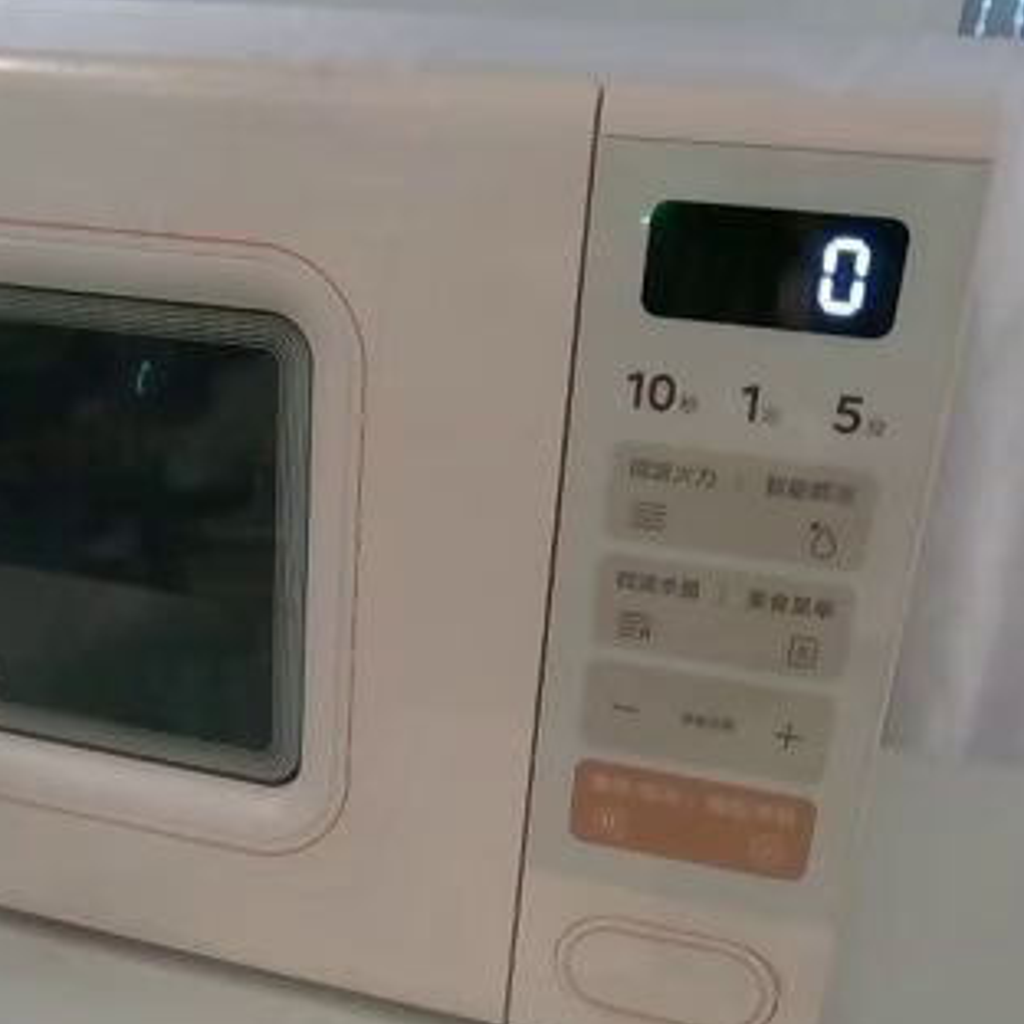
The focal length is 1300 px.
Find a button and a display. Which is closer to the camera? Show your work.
Button: pixel (635, 969), depth ~ 33.7 cm
Display: pixel (818, 274), depth ~ 26.7 cm
Depths: 26.7 < 33.7
Closer to the camera: display
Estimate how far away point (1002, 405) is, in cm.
61.5
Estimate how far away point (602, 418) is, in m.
0.29
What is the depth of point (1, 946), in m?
0.40
